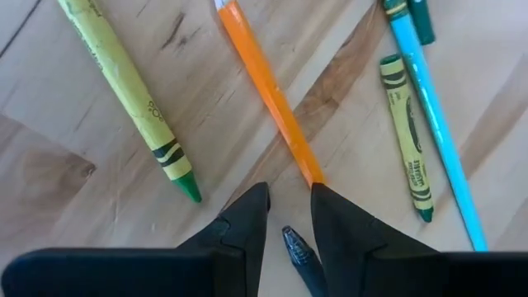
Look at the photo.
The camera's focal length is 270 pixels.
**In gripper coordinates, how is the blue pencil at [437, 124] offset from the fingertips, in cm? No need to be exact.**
right by 6 cm, up by 3 cm, forward by 2 cm

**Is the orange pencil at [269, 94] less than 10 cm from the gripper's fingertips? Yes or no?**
yes

